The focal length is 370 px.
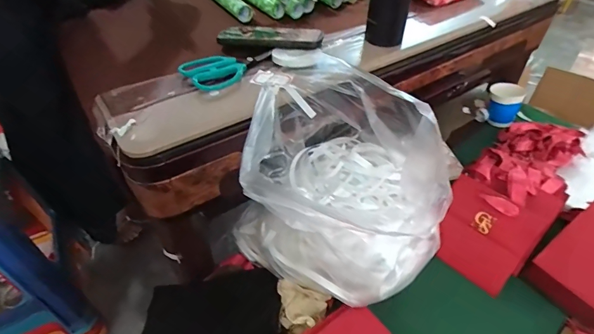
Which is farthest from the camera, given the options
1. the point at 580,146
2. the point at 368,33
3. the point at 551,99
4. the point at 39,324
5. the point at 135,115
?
the point at 551,99

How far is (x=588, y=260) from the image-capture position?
521mm

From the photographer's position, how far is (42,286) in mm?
829

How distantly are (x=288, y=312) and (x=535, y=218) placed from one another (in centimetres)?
39.9

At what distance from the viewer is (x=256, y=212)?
586 millimetres

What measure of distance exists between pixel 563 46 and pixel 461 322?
8.282 ft

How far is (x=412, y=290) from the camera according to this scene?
0.549 meters

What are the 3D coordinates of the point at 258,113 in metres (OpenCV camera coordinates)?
(-0.046, -0.066, 0.447)

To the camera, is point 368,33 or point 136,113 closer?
point 136,113

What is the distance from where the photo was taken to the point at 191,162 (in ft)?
1.494

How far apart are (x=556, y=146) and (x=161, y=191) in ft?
2.412

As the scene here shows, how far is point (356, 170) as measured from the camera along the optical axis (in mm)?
515

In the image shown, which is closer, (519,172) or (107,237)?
(519,172)

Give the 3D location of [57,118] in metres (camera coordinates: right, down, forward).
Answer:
(-0.537, -0.109, 0.827)

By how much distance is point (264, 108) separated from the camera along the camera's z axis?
45.2 centimetres

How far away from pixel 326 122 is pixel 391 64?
14.2 cm

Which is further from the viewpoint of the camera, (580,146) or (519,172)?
(580,146)

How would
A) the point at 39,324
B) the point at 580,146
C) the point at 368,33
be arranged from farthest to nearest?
the point at 39,324, the point at 580,146, the point at 368,33

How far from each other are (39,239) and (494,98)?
1297mm

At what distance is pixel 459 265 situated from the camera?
0.579m

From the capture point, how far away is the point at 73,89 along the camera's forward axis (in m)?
0.777

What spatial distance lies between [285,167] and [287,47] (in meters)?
0.212

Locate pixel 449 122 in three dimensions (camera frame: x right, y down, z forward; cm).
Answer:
(35.4, -10.4, 85.4)
